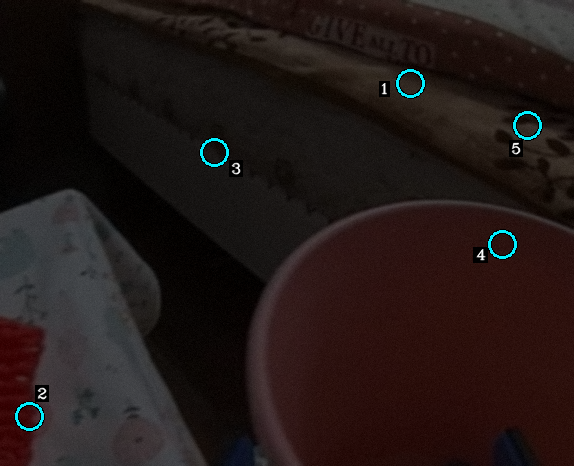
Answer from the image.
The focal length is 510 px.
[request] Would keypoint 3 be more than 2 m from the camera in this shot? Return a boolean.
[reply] False
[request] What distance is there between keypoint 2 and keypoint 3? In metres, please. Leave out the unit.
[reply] 0.664
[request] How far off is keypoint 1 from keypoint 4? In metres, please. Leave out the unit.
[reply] 0.290
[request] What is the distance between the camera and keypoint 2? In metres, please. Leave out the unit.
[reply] 0.186
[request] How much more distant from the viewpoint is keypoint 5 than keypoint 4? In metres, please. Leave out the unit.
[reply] 0.170
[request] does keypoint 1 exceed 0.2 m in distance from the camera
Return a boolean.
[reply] True
